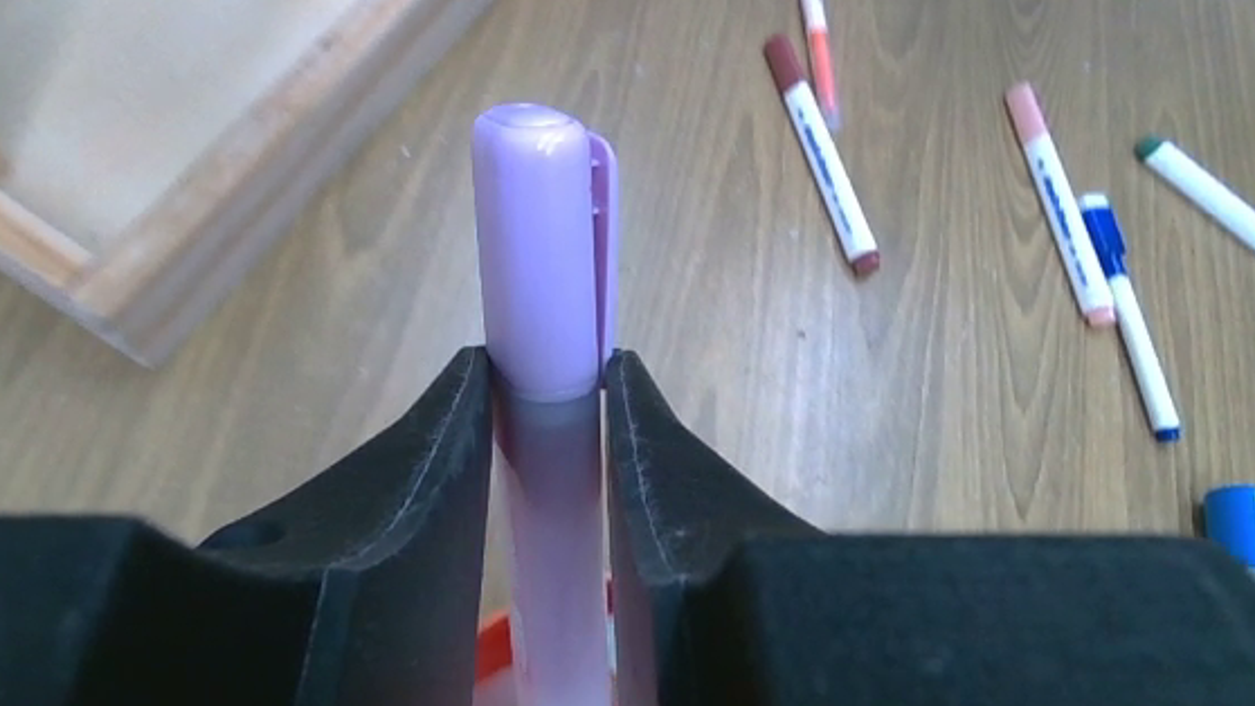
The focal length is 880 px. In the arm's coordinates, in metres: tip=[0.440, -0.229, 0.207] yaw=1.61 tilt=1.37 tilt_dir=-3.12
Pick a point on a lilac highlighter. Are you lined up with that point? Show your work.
Lilac highlighter: pixel (545, 176)
Going straight down, the gripper lands at: (550, 371)
Error right in the picture: about -0.003 m
Error up in the picture: about 0.013 m
Picture right, in the arm's axes = (cos(yaw), sin(yaw)) = (cos(1.61), sin(1.61)) = (-0.039, 0.999)
Picture up, in the arm's axes = (-sin(yaw), cos(yaw)) = (-0.999, -0.039)
Move = error right * picture right + error up * picture up = -0.003 * (-0.039, 0.999) + 0.013 * (-0.999, -0.039) = (-0.013, -0.004) m
Target = tip + move = (0.440, -0.229) + (-0.013, -0.004) = (0.427, -0.233) m
Length of the move = sqrt((-0.013)^2 + (-0.004)^2) = 0.014 m
Lined up (within 0.02 m)? 0.014 < 0.02, so yes
